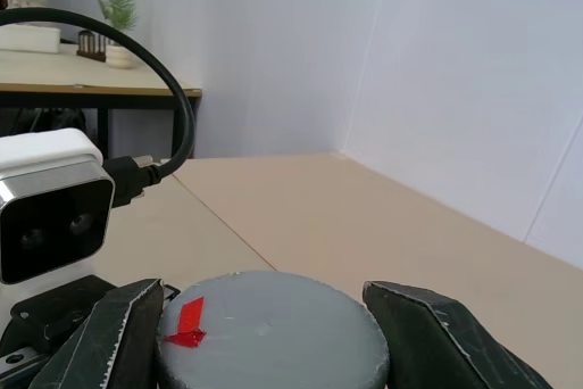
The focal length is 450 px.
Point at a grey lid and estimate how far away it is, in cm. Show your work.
Location: (285, 373)
Endpoints: (159, 362), (388, 362)
Apparent span = 388 - 159 = 229 px
True span: about 4.2 cm
Depth = focal length * true span / apparent span = 450 * 4.2 / 229 = 8.3 cm
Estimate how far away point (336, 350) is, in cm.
8.4
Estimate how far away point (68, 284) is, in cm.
18.6
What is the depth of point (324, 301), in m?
0.10
